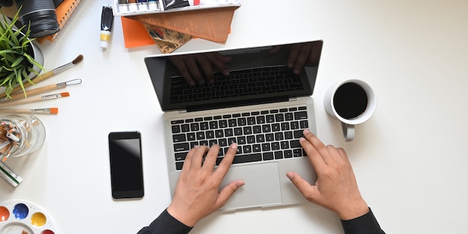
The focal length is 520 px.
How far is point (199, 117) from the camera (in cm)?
101.6
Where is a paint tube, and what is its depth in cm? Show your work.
Position in the image: (106, 25)
Edge pixels: (105, 47), (108, 6)
Size in pixels = √((108 - 105)² + (47 - 6)²) = 41 px
Physical size ≈ 8.3 cm
Distance = focal length × physical size / size in pixels = 520 × 8.3 / 41 = 105.3 cm
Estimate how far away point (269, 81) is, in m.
0.962
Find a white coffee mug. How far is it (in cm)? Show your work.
Position in the image: (351, 105)
Edge pixels: (347, 140), (352, 79)
Size in pixels = √((352 - 347)² + (140 - 79)²) = 61 px
Physical size ≈ 11.8 cm
Distance = focal length × physical size / size in pixels = 520 × 11.8 / 61 = 100.6 cm
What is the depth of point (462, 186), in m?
1.044
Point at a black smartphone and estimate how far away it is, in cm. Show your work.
Position in the image: (125, 164)
Edge pixels: (124, 131), (128, 197)
Size in pixels = √((128 - 124)² + (197 - 131)²) = 66 px
Physical size ≈ 13.2 cm
Distance = focal length × physical size / size in pixels = 520 × 13.2 / 66 = 104.0 cm
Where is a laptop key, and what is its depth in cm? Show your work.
Position in the image: (247, 158)
Edge pixels: (232, 160), (261, 156)
Size in pixels = √((261 - 232)² + (160 - 156)²) = 29 px
Physical size ≈ 5.6 cm
Distance = focal length × physical size / size in pixels = 520 × 5.6 / 29 = 100.4 cm
